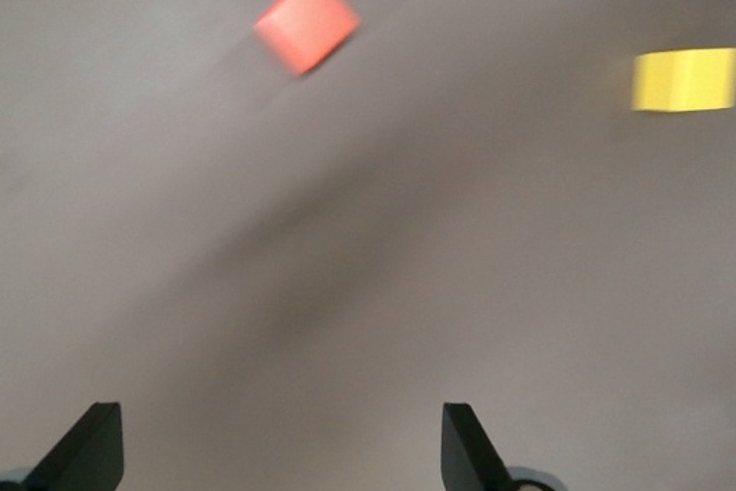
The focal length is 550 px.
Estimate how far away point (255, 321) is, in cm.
47.0
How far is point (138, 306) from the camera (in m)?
0.45
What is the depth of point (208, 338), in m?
0.47
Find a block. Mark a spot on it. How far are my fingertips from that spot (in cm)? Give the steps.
Where the fingertips would meet: at (284, 415), depth: about 16.4 cm
Block: at (686, 80), depth: about 44.2 cm
Forward = object depth - fingertip depth = 44.2 - 16.4 = 27.8 cm
Right of the fingertips: about 31.2 cm
Down from the fingertips: about -16.8 cm
Total distance = sqrt(forward^2 + right^2 + down^2) = sqrt(27.8^2 + 31.2^2 + (-16.8)^2) = 45.0 cm
